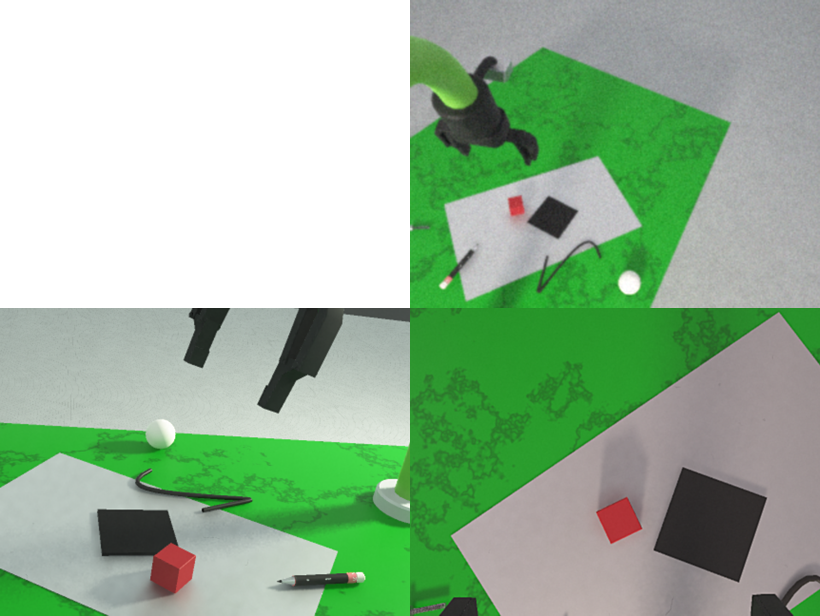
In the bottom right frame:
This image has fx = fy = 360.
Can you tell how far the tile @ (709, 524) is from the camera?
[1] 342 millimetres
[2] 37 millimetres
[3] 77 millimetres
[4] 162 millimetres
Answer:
1
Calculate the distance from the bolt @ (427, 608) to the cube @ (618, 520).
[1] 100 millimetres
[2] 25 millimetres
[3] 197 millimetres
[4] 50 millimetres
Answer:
3
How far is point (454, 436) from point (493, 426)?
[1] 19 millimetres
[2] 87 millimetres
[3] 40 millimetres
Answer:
3
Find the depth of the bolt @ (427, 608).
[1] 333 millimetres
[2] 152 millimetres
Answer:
1
